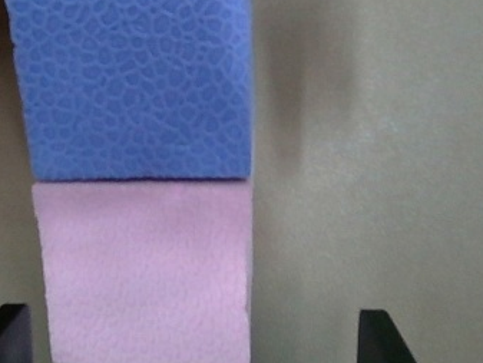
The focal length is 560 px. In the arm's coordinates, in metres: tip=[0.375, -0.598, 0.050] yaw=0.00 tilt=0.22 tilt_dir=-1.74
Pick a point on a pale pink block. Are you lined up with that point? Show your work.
Pale pink block: pixel (145, 274)
Going straight down, the gripper lands at: (196, 338)
Gap right in the picture ≈ -0.013 m
Gap up in the picture ≈ 0.024 m
Picture right, in the arm's axes = (cos(yaw), sin(yaw)) = (cos(0.00), sin(0.00)) = (1.000, 0.000)
Picture up, in the arm's axes = (-sin(yaw), cos(yaw)) = (0.000, 1.000)
Move = gap right × picture right + gap up × picture up = -0.013 × (1.000, 0.000) + 0.024 × (0.000, 1.000) = (-0.013, 0.024) m
Goal = tip + move = (0.375, -0.598) + (-0.013, 0.024) = (0.362, -0.574) m
Length of the move = √((-0.013)² + 0.024²) = 0.027 m
Lined up (within 0.02 m)? 0.027 ≥ 0.02, so no
